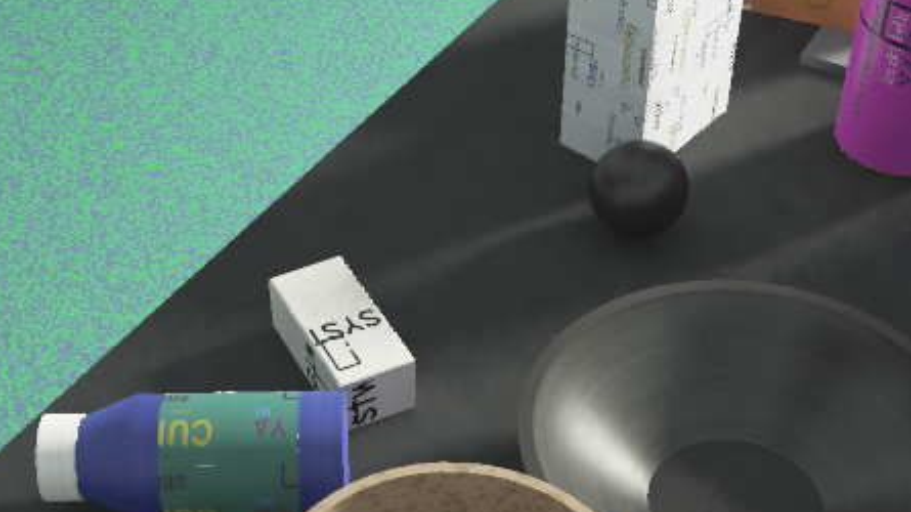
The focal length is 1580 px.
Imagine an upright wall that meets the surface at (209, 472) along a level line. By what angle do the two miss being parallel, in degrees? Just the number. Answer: 32
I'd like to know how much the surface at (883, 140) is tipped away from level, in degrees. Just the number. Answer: 90
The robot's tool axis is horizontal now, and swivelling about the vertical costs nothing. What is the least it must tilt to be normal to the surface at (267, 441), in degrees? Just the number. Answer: 59
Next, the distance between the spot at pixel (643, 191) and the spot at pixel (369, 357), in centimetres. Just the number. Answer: 13.6
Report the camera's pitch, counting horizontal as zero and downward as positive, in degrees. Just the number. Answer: 40
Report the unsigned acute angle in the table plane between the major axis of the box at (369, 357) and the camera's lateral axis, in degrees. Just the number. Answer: 62
